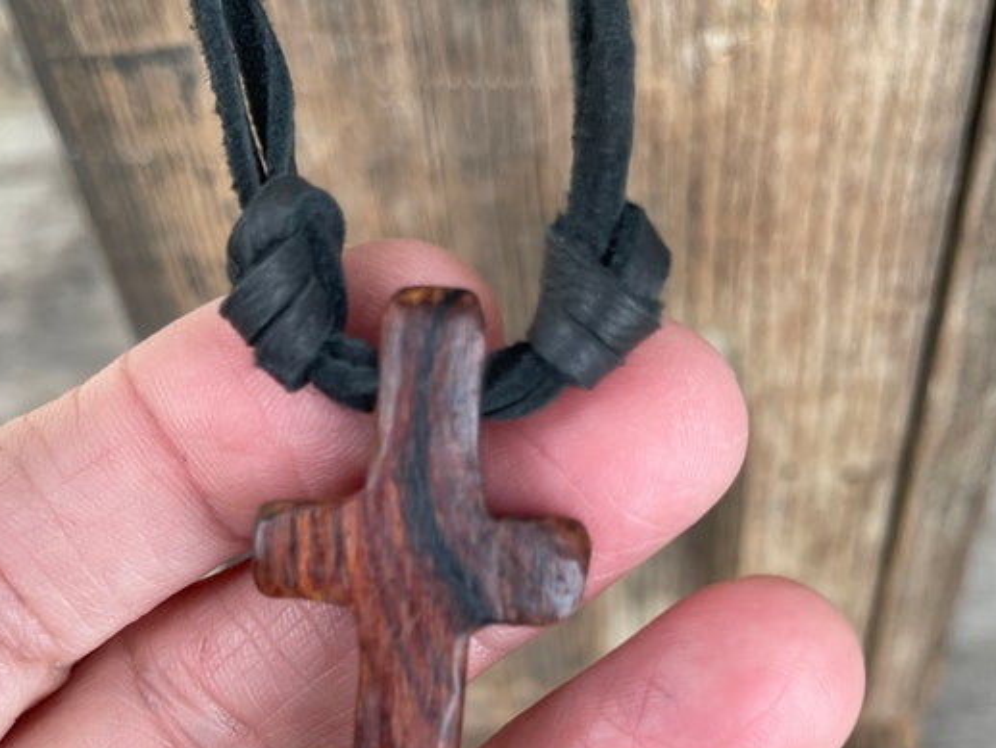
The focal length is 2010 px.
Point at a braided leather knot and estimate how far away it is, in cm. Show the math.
Position in the image: (287, 277)
Opposite edges: (285, 385), (289, 175)
Apparent span = √((289 - 285)² + (385 - 175)²) = 210 px
Real span ≈ 1.5 cm
Depth = focal length · real span / apparent span = 2010 · 1.5 / 210 = 14.4 cm
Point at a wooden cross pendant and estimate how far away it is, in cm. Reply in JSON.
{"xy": [416, 612], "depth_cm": 14.6}
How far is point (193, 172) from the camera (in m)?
0.170
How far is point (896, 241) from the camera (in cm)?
17.0
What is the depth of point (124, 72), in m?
0.162
